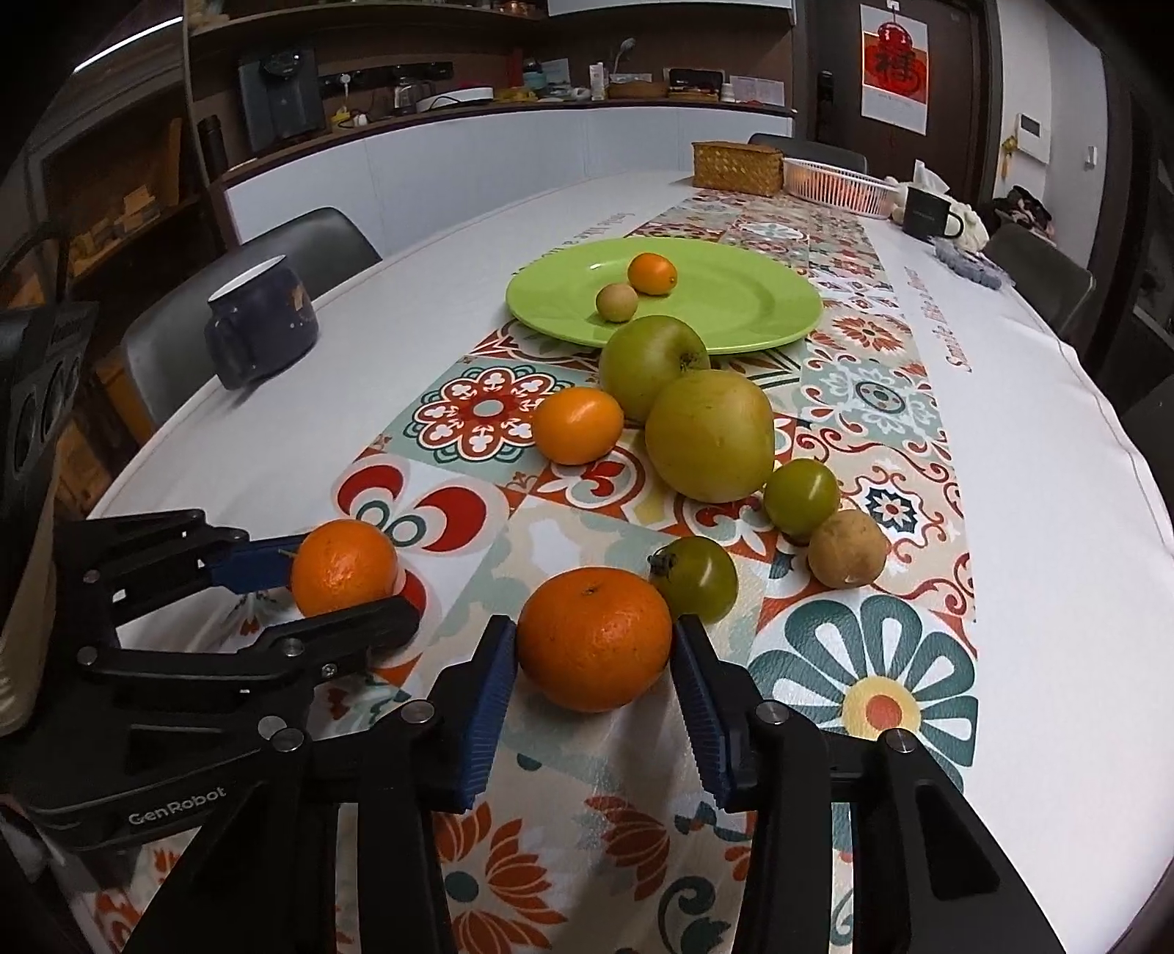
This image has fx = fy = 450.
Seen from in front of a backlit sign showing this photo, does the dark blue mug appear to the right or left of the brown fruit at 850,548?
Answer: Left.
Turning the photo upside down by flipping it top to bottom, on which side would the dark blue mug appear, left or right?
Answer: Left.
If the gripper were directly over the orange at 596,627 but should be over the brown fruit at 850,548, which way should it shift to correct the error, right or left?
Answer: Right.
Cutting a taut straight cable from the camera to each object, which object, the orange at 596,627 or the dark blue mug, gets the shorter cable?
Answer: The orange.
